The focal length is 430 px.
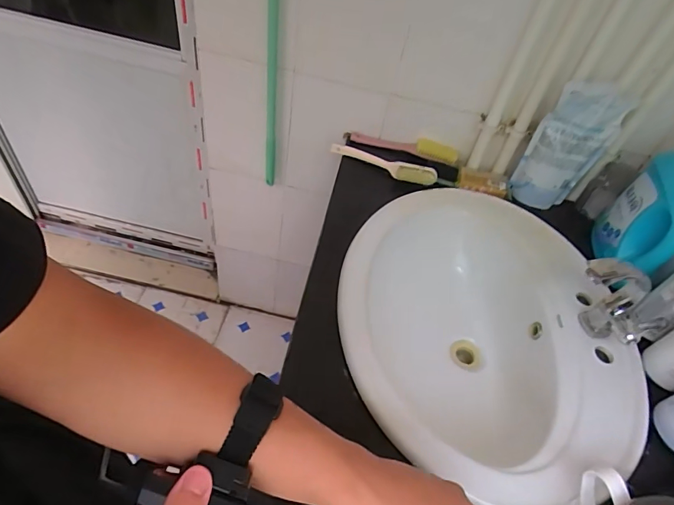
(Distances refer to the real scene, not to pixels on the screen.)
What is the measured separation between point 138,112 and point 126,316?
3.554 feet

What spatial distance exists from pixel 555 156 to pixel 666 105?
18.9 centimetres

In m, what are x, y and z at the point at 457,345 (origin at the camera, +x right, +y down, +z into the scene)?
(0.217, 0.168, 0.770)

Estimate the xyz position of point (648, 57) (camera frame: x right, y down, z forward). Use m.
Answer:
(0.490, -0.307, 0.672)

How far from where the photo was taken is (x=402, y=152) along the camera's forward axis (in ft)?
2.89

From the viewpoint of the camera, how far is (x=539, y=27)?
665mm

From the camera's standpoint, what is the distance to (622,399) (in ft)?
1.91

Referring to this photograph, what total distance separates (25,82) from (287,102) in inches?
30.99

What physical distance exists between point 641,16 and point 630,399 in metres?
0.56

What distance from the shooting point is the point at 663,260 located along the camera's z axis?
0.66 meters

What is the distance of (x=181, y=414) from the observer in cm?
26.2

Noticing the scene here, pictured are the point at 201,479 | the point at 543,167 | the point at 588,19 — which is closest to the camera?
the point at 201,479

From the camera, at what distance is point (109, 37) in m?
1.03

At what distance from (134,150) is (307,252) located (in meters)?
0.62

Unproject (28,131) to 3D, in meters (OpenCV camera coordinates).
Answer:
(-0.923, -0.362, 1.279)

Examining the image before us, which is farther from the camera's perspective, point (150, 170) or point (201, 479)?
point (150, 170)

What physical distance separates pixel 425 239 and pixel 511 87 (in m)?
0.30

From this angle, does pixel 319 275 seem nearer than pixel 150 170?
Yes

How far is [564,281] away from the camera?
27.46 inches

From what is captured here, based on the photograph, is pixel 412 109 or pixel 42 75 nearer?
pixel 412 109

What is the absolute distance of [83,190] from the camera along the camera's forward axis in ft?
4.67

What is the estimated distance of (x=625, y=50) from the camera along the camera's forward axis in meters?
0.68

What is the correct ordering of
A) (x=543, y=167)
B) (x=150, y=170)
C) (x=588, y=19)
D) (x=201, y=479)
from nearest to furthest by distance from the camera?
1. (x=201, y=479)
2. (x=588, y=19)
3. (x=543, y=167)
4. (x=150, y=170)
